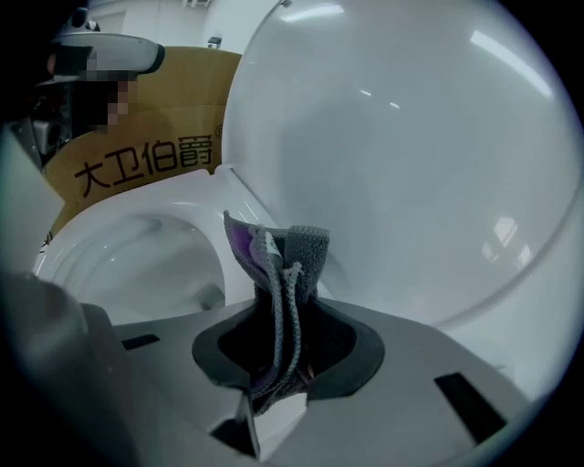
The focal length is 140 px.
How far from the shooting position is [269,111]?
126mm

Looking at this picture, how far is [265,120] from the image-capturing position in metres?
0.134

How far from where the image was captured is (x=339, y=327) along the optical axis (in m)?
0.066

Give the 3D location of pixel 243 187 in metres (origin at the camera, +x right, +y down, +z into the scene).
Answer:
(-0.075, -0.068, 0.197)

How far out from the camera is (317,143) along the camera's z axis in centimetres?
10.7

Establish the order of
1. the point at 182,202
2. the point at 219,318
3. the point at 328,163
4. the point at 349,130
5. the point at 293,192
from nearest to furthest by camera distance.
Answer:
the point at 219,318 < the point at 349,130 < the point at 328,163 < the point at 293,192 < the point at 182,202

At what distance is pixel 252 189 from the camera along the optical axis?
191 millimetres

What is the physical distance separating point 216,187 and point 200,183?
0.114ft

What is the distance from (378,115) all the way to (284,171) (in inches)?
4.02

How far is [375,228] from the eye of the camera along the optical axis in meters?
0.094

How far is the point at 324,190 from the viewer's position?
11.7 centimetres

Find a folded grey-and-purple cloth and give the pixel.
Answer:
[287, 252]

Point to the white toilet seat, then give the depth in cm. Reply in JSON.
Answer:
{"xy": [196, 196], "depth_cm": 19.5}

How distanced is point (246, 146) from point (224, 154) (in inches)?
3.38

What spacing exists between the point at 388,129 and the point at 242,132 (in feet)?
0.594

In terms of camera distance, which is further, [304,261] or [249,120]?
[249,120]

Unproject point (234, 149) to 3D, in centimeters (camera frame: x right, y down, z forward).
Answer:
(-9.0, -13.0, 18.8)

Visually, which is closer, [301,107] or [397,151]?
[397,151]

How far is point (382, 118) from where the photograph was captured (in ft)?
0.210
